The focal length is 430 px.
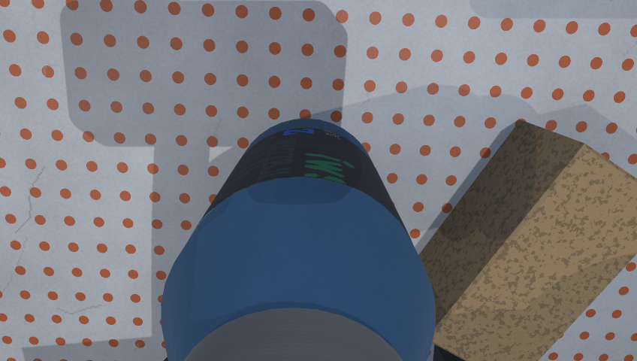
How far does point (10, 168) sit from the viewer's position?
13.0 cm

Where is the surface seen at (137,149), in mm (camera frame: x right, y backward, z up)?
(-54, -128, 9)

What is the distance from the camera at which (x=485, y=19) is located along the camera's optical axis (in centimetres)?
11.8

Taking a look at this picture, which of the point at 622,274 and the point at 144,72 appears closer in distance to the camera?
the point at 144,72

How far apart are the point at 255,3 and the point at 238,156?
0.044 meters

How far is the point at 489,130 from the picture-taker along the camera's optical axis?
12.8 cm

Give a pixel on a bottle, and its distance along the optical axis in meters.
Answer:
(300, 261), 0.053 meters

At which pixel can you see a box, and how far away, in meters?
(529, 247), 0.103 meters

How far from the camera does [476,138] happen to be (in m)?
0.129

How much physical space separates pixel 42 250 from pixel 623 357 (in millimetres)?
205

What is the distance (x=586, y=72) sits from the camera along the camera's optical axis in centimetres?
12.3

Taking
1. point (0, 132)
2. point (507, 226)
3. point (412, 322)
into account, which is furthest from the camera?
point (0, 132)

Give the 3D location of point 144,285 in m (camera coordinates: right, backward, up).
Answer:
(-0.058, -0.143, -0.035)

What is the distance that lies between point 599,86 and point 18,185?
17.7 cm

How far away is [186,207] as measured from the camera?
0.134m

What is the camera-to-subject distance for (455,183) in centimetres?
13.3

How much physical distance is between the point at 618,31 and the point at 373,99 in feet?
0.232

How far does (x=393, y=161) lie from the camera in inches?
5.14

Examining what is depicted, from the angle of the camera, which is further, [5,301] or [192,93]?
[5,301]
